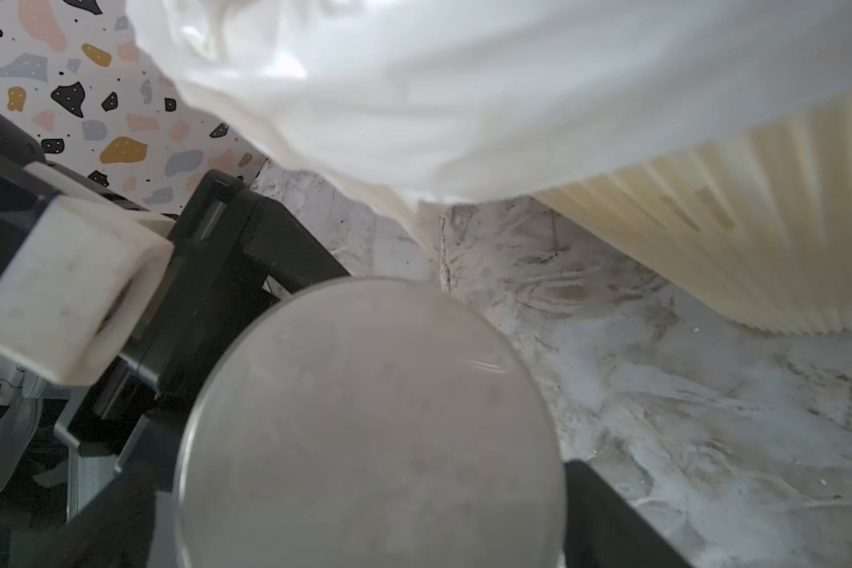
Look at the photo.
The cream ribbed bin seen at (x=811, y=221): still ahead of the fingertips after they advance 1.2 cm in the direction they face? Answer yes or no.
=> Yes.
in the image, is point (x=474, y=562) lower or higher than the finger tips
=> Lower.
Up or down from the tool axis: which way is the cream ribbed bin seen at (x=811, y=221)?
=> Up.
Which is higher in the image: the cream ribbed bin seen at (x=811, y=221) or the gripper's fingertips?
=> The cream ribbed bin seen at (x=811, y=221).
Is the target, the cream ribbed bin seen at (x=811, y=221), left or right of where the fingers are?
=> right
